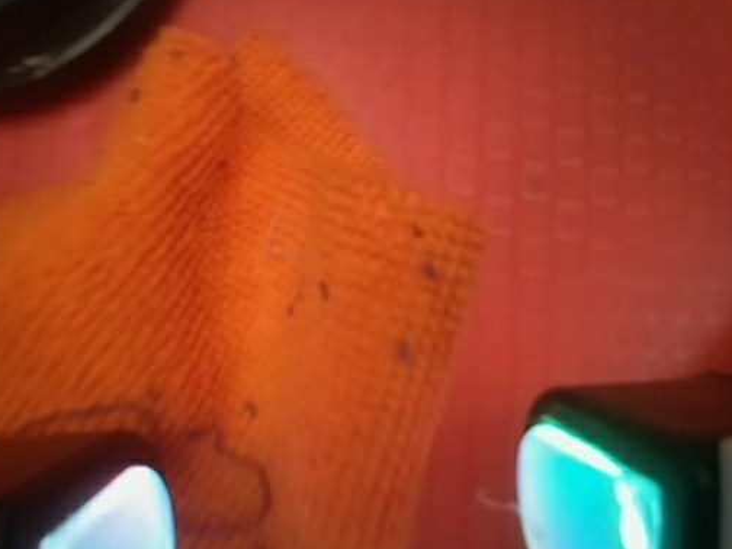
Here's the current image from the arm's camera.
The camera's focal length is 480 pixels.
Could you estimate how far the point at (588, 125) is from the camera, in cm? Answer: ~10.8 cm
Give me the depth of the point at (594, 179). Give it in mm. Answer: ~107 mm
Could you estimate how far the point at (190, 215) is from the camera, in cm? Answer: ~7.9 cm
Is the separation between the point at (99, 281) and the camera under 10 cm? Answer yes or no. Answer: yes
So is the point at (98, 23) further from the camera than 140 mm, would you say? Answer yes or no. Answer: no
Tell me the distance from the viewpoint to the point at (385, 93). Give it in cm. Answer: ~10.4 cm
